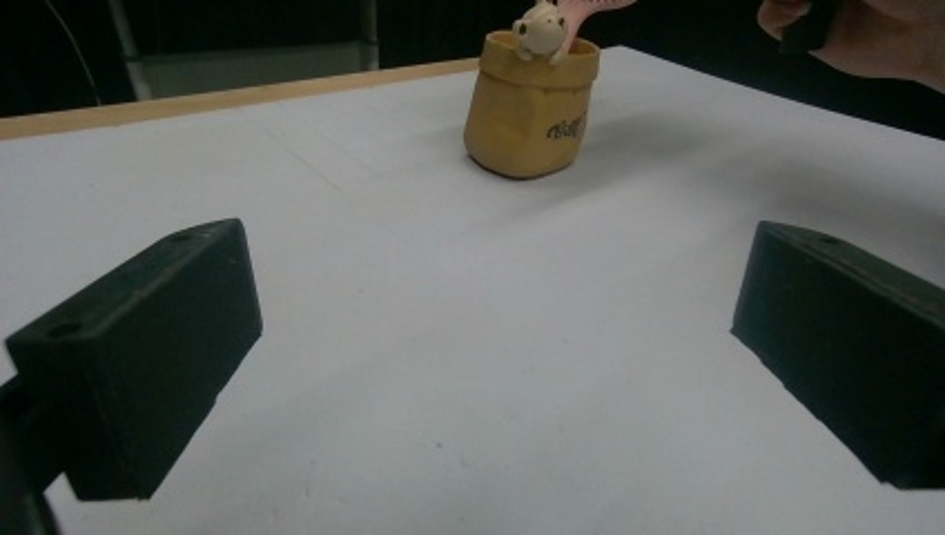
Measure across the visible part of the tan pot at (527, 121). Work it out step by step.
Actual span ≈ 7.1 cm
Edges: (515, 176), (540, 58)
Span in the image = √((540 - 515)² + (176 - 58)²) = 121 px
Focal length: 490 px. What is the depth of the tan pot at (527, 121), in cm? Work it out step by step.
Distance = focal length × actual span / span in the image = 490 × 7.1 / 121 = 28.8 cm
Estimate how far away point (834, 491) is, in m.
0.160
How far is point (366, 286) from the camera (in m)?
0.219
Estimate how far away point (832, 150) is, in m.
0.434
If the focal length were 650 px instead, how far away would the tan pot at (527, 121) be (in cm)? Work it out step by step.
Distance = focal length × actual span / span in the image = 650 × 7.1 / 121 = 38.1 cm
